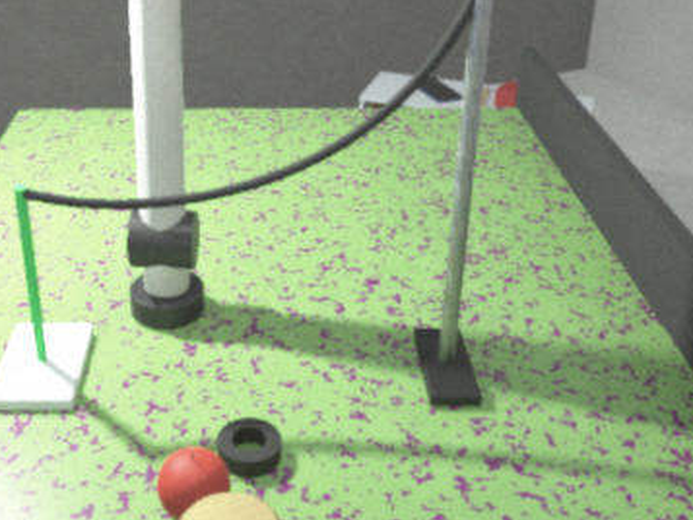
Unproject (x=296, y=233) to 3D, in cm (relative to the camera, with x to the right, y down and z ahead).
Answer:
(-6.8, -3.5, 124.2)

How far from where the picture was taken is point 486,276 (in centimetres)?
117.0

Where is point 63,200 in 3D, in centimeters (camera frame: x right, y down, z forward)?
(-27.0, -5.6, 86.3)

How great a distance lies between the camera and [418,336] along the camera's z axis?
3.377ft

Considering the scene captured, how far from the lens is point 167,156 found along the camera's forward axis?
0.959m

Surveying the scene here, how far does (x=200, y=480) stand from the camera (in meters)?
0.775

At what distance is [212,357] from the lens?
1002mm

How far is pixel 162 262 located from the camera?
1006 mm

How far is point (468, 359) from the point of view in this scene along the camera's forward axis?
99.8cm

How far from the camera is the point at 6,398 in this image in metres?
0.904

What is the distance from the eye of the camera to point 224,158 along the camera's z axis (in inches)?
56.69
